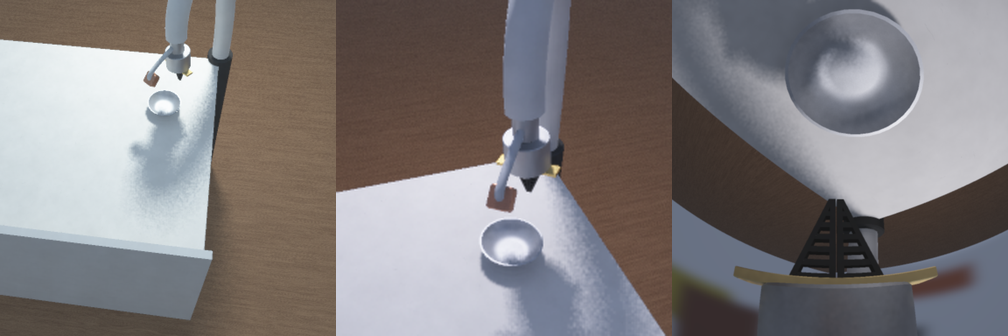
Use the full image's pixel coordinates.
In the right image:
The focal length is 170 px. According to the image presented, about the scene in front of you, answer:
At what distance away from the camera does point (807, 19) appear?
0.338 feet

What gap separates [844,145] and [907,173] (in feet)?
0.325

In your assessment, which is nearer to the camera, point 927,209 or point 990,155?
point 990,155

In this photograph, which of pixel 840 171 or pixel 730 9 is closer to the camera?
pixel 730 9

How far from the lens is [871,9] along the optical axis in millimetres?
94

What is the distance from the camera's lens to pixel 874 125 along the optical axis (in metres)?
0.152

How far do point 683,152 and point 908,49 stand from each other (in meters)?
2.211

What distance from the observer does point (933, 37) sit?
103 millimetres

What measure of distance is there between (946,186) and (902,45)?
0.228 m

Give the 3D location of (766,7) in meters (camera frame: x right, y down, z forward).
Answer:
(-0.064, -0.140, 0.091)

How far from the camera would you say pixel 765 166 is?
1.382 m

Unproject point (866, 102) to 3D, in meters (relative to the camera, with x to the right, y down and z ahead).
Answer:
(0.026, -0.062, 0.154)

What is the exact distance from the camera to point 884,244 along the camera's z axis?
2.553 m

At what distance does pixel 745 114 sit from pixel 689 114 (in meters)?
1.464

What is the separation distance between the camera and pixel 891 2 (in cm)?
8.7

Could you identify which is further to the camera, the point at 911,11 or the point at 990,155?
the point at 990,155

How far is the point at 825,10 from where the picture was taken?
9.7 cm
